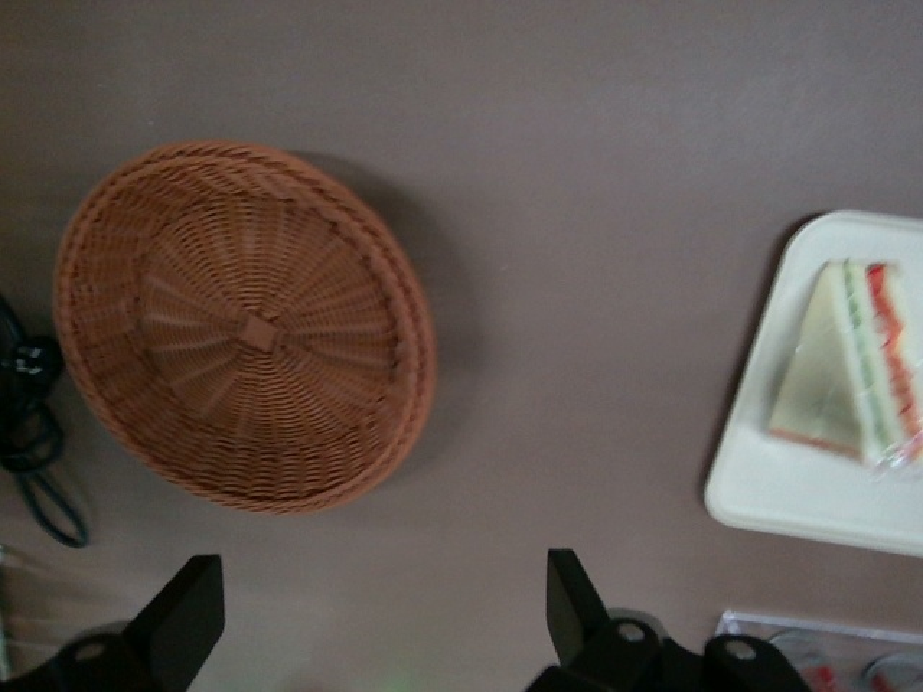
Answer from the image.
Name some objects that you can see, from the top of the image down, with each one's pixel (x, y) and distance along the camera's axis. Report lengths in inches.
- brown wicker basket: [237, 317]; 17.8 in
- sandwich: [848, 387]; 13.6 in
- black cable: [31, 437]; 20.0 in
- white tray: [760, 480]; 18.3 in
- clear plastic container: [829, 656]; 20.4 in

